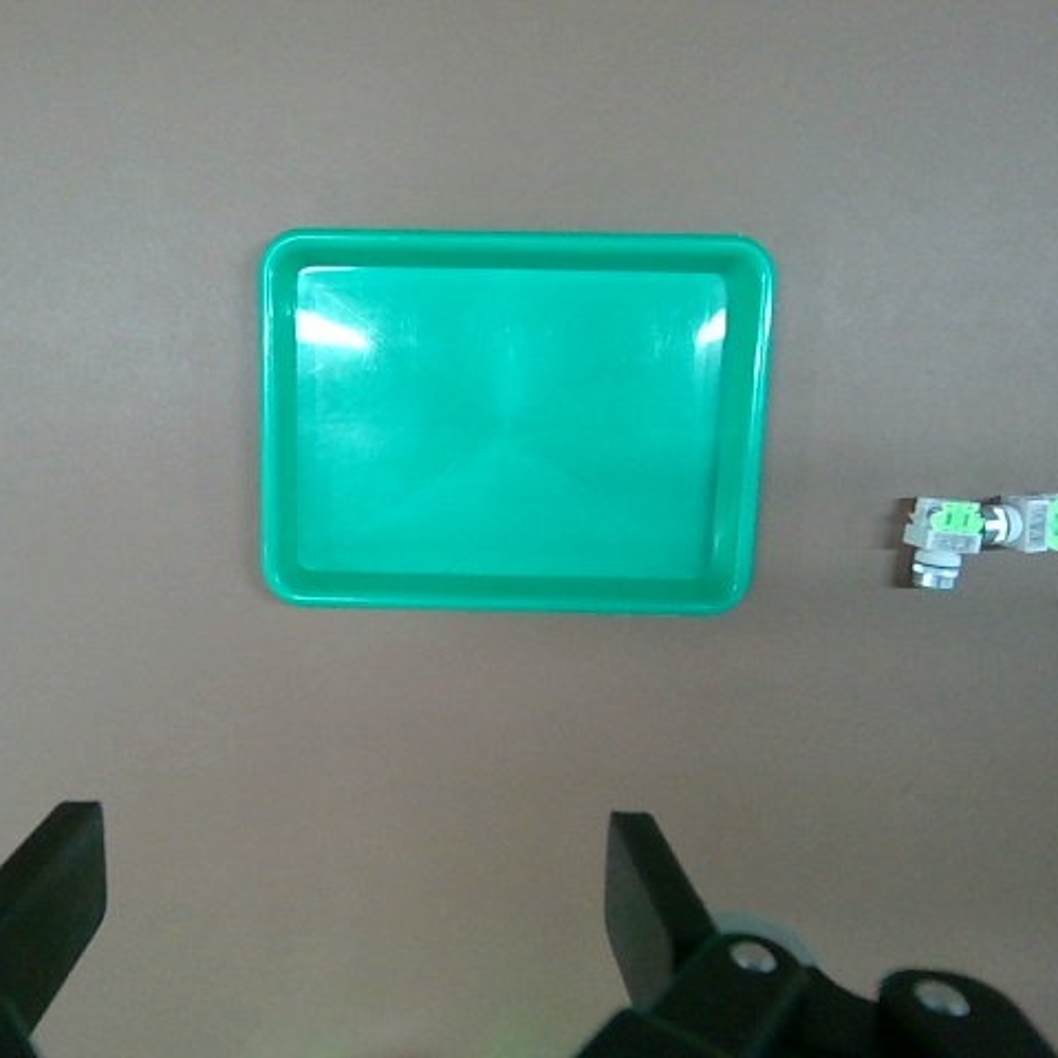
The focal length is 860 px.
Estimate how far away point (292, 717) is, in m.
0.64
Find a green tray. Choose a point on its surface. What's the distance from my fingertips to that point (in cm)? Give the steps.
Where the fingertips would meet: pixel (356, 861), depth ~ 16.4 cm
Green tray: pixel (514, 419), depth ~ 59.4 cm
Forward = object depth - fingertip depth = 59.4 - 16.4 = 43.0 cm
Right of the fingertips ~ 8.3 cm
Down from the fingertips ~ -14.5 cm
Distance = sqrt(forward**2 + right**2 + down**2) = sqrt(43.0**2 + 8.3**2 + (-14.5)**2) = 46.1 cm
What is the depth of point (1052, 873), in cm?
65.0
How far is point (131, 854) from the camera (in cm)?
65.8
